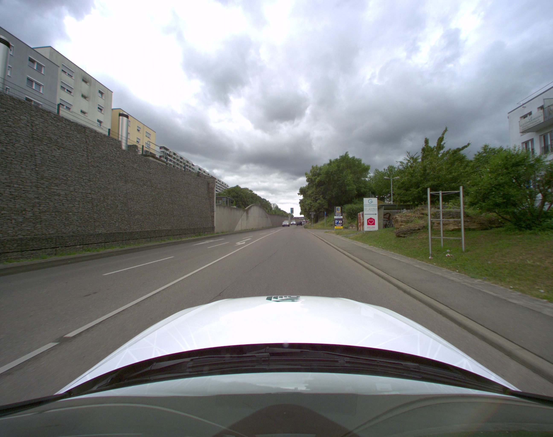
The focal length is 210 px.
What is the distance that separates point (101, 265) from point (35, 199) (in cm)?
415

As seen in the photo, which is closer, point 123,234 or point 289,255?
point 289,255

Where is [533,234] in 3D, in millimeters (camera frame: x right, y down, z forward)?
(7561, 514, 6184)

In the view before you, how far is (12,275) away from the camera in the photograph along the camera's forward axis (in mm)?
6297

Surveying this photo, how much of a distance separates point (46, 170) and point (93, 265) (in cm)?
490

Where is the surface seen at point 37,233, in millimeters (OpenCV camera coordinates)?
(-9526, 619, 8119)

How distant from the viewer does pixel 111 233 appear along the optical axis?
10799 millimetres

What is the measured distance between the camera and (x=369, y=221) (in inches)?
604

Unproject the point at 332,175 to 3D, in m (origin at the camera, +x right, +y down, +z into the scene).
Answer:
(9.90, -7.92, 39.63)

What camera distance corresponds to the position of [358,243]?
39.9 feet

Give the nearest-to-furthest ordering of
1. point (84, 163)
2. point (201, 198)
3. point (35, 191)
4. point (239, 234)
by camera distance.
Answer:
point (35, 191)
point (84, 163)
point (201, 198)
point (239, 234)

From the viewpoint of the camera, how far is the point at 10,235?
739 cm

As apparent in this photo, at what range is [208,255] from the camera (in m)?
9.21

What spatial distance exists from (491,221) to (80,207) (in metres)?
18.0

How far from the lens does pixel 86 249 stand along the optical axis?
31.5ft

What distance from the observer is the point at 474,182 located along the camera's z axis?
773 cm

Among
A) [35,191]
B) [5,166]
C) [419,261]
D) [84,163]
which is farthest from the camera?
[84,163]

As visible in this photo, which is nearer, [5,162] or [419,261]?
[419,261]

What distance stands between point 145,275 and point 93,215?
7152mm

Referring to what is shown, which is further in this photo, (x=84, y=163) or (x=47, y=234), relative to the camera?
(x=84, y=163)

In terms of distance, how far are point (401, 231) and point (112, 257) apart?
1392 cm

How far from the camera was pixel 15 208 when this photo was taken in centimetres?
759

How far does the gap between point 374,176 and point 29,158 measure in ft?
198
